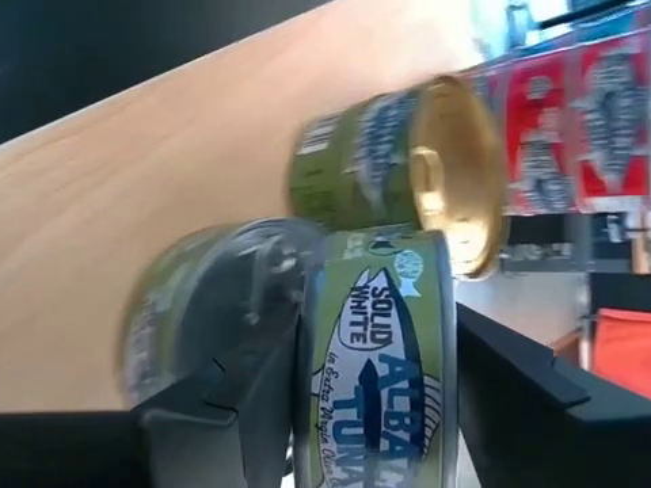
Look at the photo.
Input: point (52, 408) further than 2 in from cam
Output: yes
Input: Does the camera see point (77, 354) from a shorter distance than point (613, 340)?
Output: yes
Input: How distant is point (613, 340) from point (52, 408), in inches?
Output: About 176.2 in.
